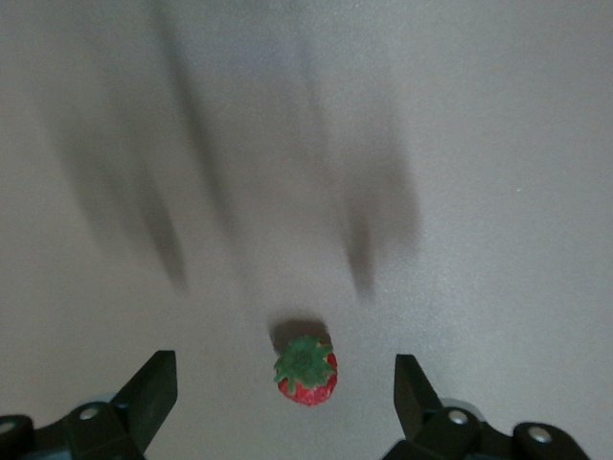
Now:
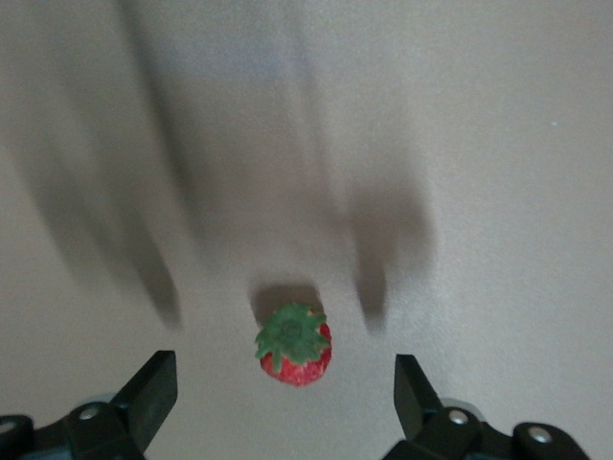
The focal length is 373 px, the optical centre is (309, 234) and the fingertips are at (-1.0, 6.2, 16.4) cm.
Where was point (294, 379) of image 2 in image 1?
[306, 400]
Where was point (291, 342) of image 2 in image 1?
[303, 369]
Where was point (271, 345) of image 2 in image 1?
[287, 372]
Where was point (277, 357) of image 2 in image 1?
[291, 382]
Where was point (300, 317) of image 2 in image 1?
[310, 348]
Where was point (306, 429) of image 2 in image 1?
[317, 443]
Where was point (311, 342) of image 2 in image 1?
[320, 370]
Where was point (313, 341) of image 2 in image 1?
[322, 369]
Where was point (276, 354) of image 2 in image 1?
[291, 379]
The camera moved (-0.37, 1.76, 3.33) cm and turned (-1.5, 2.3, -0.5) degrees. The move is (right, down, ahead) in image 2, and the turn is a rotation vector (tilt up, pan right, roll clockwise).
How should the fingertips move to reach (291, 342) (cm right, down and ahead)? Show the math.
Same point in image 1: (303, 369)
Lens distortion: small
With the camera's turn undone = (303, 369) rotated by (1.5, -2.3, 0.5) degrees = (287, 358)
Parallax in y = 358 - 342 = 16 px
Pixels from centre = 358 - 234 = 124 px
Depth = (focal length × move down - pixels from centre × move ahead) / parallax = (373 × 1.76 - 124 × 3.33) / 16 = (656.48 - 412.92) / 16 = 243.56 / 16 = 15.2 cm
Right of the camera = (x - centre x) × depth / focal length = (291 - 309) × 15.2 / 373 = -0.7 cm
Down from the camera = (y - centre y) × depth / focal length = (342 - 234) × 15.2 / 373 = 4.4 cm
Offset = (right, down, depth) - fingertips = (-0.7, 4.4, 15.2) - (-1.0, 6.2, 16.4) = (0.3, -1.8, -1.2) cm
Between the fingers? no
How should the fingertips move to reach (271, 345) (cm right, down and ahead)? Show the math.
Same point in image 1: (287, 372)
Lens distortion: small, but there's too little parallax to triangulate reliably
Estimated depth ≈ 15.7 cm
Right of the camera = (x - centre x) × depth / focal length = (271 - 309) × 15.7 / 373 = -1.6 cm
Down from the camera = (y - centre y) × depth / focal length = (345 - 234) × 15.7 / 373 = 4.7 cm
Offset = (right, down, depth) - fingertips = (-1.6, 4.7, 15.7) - (-1.0, 6.2, 16.4) = (-0.6, -1.5, -0.7) cm
Between the fingers? maybe
